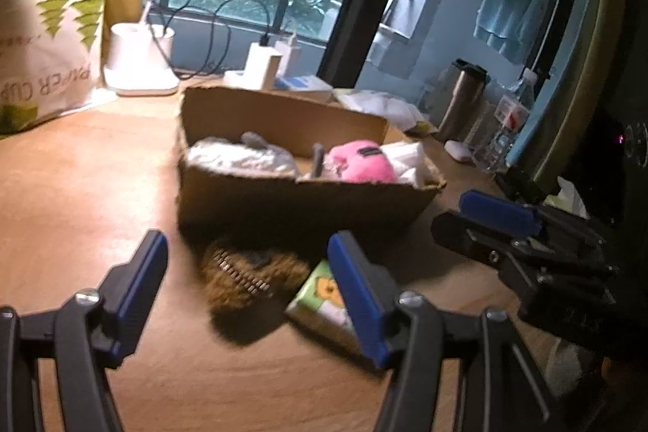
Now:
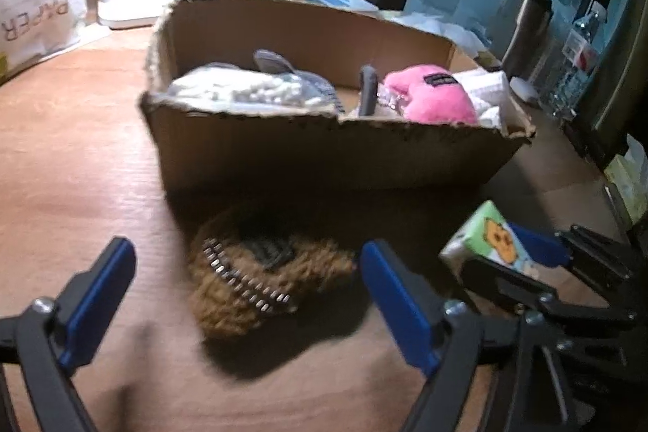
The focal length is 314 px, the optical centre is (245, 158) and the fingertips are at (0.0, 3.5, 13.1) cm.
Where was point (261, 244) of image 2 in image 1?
[250, 253]
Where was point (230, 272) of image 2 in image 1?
[232, 269]
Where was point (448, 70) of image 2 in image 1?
[380, 142]
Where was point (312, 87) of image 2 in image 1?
[279, 158]
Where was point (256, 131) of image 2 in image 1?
[247, 187]
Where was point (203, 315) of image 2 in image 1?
[215, 296]
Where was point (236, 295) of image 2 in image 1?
[236, 282]
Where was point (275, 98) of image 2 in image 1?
[257, 166]
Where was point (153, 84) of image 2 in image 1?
[183, 153]
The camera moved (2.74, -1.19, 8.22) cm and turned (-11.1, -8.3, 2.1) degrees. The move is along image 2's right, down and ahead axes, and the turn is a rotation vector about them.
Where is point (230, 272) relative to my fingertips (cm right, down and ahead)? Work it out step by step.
Same point in image 1: (232, 269)
Lens distortion: small
Without the rotation = (232, 269) rotated by (11.1, 8.3, -2.1) degrees = (280, 204)
Shift in y = 204 - 272 = -68 px
Pixels from centre = 204 - 158 = 46 px
Depth = (focal length * move down - pixels from centre * move ahead) / shift = (314 * (-1.19) - 46 * 8.22) / (-68) = (-373.66 - 378.12) / (-68) = -751.78 / (-68) = 11.1 cm
Right of the camera ~ -0.6 cm
Down from the camera ~ 4.2 cm
From the fingertips = (right, down, depth) - fingertips = (-0.6, 4.2, 11.1) - (0.0, 3.5, 13.1) = (-0.6, 0.7, -2.0) cm
Is that point where the fingertips would close? yes
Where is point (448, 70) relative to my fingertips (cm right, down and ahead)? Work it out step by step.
Same point in image 1: (380, 142)
Lens distortion: too large to triangulate
Depth by eye ~ 25.3 cm
Right of the camera ~ 20.0 cm
Down from the camera ~ -8.7 cm
From the fingertips = (right, down, depth) - fingertips = (20.0, -8.7, 25.3) - (0.0, 3.5, 13.1) = (20.0, -12.2, 12.2) cm
Is that point where the fingertips would close? no
